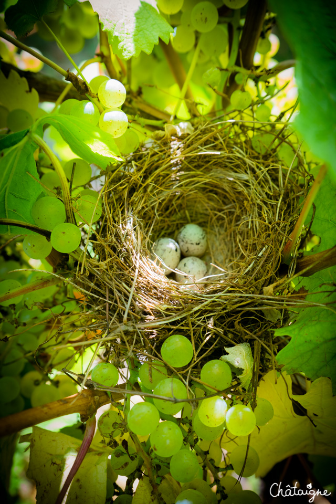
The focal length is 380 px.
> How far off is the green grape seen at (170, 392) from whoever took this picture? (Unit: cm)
Approx. 15.2 cm.
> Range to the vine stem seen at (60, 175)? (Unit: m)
Approx. 0.160 m.
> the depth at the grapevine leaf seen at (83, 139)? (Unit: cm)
Approx. 16.2 cm.
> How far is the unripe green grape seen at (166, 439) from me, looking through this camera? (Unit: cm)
Approx. 14.6 cm.
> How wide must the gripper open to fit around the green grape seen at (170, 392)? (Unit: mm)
Approx. 14 mm.
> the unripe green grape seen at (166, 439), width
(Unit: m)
Approx. 0.014 m.
